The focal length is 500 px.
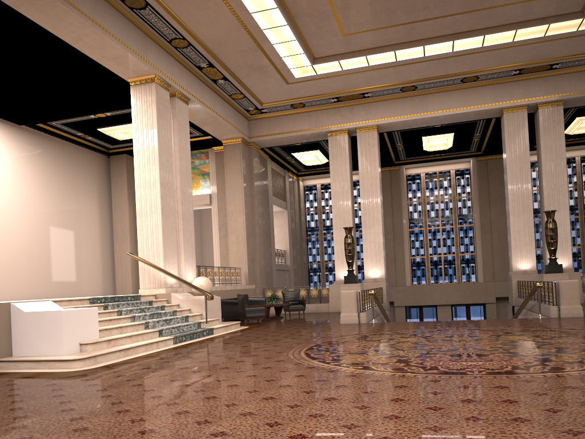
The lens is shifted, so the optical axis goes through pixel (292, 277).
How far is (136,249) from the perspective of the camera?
64.3 ft

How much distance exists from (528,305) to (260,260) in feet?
30.3

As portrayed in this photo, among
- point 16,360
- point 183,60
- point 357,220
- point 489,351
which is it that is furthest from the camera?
point 357,220

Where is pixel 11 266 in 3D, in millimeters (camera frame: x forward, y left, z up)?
(14911, 8319, 332)

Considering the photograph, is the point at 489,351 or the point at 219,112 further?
the point at 219,112

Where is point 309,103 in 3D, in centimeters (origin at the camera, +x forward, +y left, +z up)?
(1736, -60, 598)

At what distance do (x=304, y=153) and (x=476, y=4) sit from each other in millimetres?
9732

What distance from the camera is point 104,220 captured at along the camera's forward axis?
19.2 metres

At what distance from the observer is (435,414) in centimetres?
370

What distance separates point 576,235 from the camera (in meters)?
22.3

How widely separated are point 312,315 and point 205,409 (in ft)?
40.2

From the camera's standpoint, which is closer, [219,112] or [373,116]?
[219,112]

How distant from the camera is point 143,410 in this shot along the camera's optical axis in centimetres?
431

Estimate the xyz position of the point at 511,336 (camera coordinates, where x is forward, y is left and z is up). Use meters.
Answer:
(8.20, -3.57, -0.96)

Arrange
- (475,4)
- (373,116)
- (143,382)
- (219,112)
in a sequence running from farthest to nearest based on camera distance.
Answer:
(373,116) → (219,112) → (475,4) → (143,382)

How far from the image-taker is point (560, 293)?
11020 millimetres

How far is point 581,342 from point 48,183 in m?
15.9

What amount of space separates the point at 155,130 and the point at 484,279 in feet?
53.3

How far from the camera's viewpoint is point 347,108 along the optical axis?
17451 millimetres

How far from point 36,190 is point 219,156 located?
6.39 metres

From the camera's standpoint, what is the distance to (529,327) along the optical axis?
30.6 feet

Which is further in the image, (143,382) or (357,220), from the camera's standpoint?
(357,220)

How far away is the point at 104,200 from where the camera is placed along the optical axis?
63.3ft
